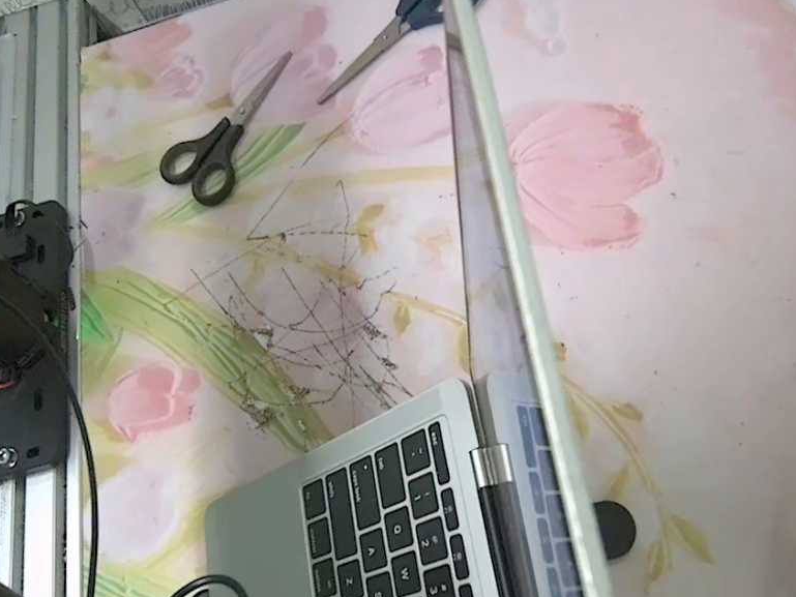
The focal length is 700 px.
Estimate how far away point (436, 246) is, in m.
0.48
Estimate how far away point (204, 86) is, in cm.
56.9
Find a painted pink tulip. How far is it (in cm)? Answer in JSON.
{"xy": [582, 150], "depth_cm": 48.5}
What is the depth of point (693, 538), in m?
0.39
